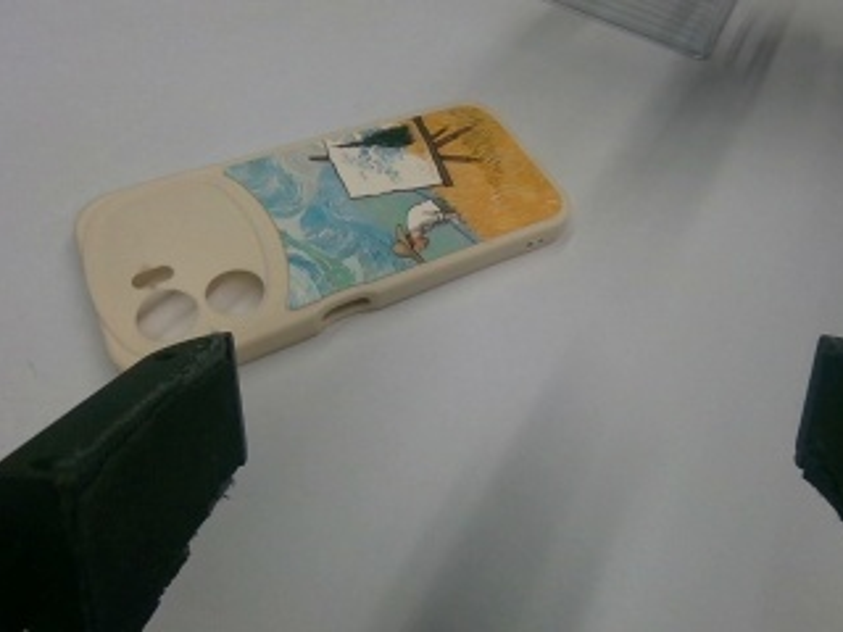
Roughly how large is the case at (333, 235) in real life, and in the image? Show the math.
Real span ~ 16.9 cm
Endpoints: (93, 299), (546, 179)
Span in pixels = sqrt((546 - 93)**2 + (299 - 179)**2) = 469 px
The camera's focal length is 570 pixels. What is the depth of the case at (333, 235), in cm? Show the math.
Depth = focal length * real span / span in pixels = 570 * 16.9 / 469 = 20.5 cm
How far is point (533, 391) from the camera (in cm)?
19.2
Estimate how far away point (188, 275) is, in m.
0.192
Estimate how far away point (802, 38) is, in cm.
34.8
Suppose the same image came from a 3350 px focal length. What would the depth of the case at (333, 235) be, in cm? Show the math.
Depth = focal length * real span / span in pixels = 3350 * 16.9 / 469 = 120.7 cm
